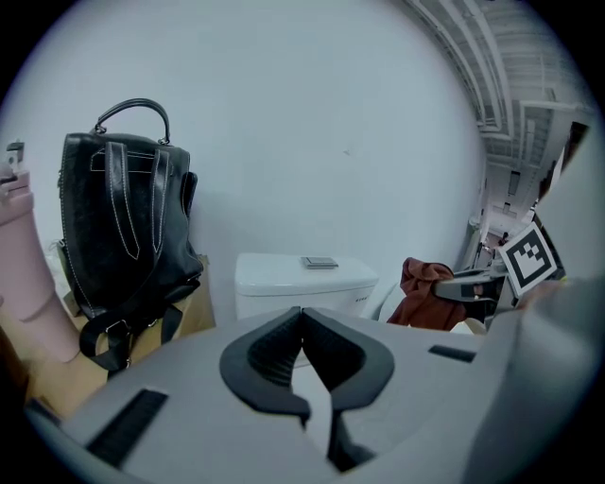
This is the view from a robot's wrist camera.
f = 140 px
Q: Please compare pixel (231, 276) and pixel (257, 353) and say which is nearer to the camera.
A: pixel (257, 353)
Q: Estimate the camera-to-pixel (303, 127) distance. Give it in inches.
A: 14 inches
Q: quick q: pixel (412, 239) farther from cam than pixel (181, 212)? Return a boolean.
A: true
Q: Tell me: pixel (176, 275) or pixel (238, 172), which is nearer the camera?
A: pixel (176, 275)
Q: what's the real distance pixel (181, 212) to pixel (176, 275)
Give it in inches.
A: 5 inches
